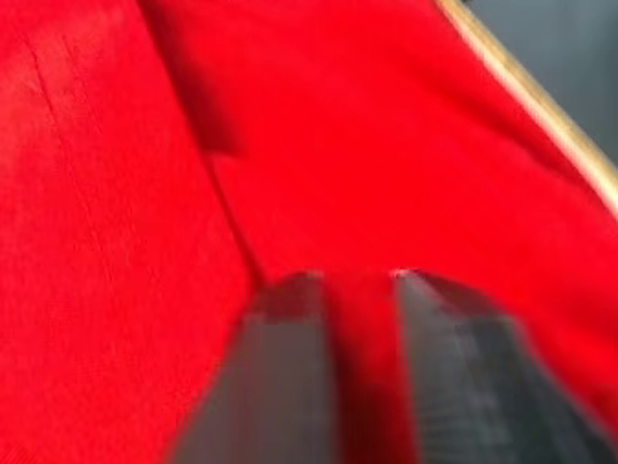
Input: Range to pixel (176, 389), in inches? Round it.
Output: 3
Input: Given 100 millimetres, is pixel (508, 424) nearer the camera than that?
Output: yes
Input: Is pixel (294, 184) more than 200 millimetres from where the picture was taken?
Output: no
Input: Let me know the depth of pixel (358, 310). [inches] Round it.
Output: 4
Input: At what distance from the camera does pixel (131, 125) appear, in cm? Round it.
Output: 11
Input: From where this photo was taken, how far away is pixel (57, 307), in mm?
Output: 96
